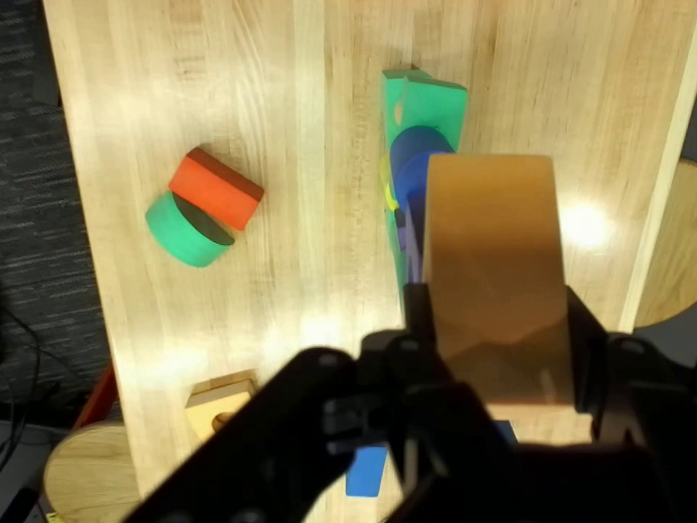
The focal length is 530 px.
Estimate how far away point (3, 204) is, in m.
1.401
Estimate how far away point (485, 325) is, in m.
0.149
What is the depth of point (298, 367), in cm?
11.4
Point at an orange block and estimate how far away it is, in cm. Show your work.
Position in the image: (208, 184)
Endpoints: (179, 165), (253, 211)
Span in the image = sqrt((253 - 179)^2 + (211 - 165)^2) = 87 px
Physical span ≈ 7.5 cm
Depth = focal length * physical span / span in the image = 530 * 7.5 / 87 = 45.7 cm
